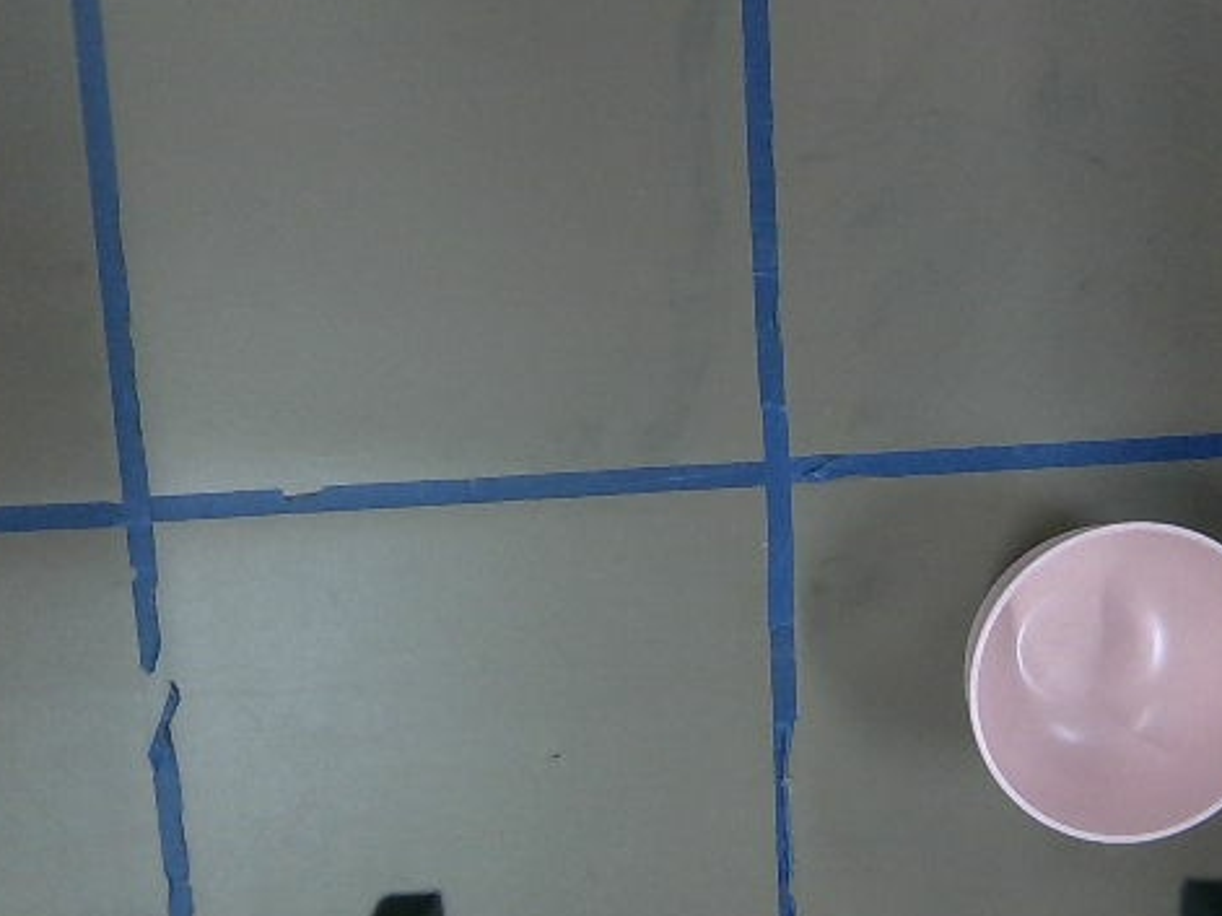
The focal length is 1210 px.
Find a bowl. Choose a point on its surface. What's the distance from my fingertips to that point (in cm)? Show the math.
Where the fingertips would meet: pixel (805, 915), depth ≈ 16.0 cm
Bowl: pixel (1129, 665), depth ≈ 48.0 cm
Ahead = object depth - fingertip depth = 48.0 - 16.0 = 32.0 cm
Right of the fingertips ≈ 15.3 cm
Down from the fingertips ≈ 1.6 cm
Total distance = √(ahead² + right² + down²) = √(32.0² + 15.3² + 1.6²) = 35.5 cm
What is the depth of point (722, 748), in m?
0.48
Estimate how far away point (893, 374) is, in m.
0.47
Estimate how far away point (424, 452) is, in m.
0.46
